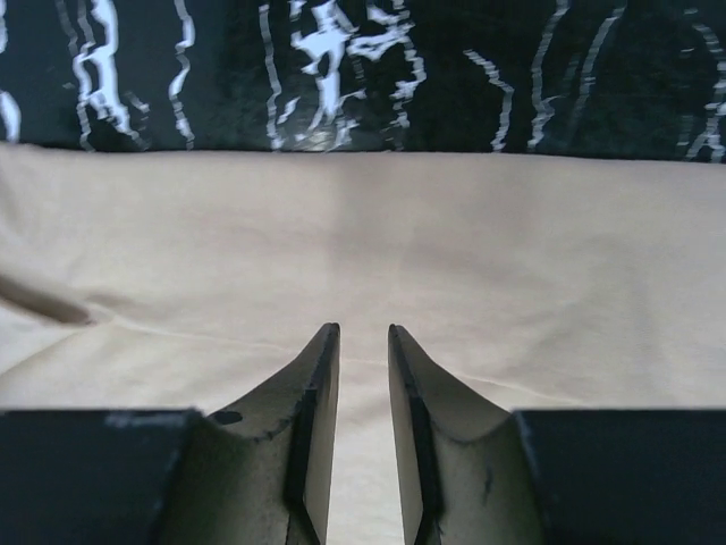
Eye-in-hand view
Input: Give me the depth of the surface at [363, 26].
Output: About 0.16 m.
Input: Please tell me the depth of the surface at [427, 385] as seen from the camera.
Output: 0.09 m or so.
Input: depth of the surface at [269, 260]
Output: 0.20 m or so.
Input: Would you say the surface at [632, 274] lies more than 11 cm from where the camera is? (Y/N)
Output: Y.
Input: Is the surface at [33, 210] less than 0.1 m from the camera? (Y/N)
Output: N.
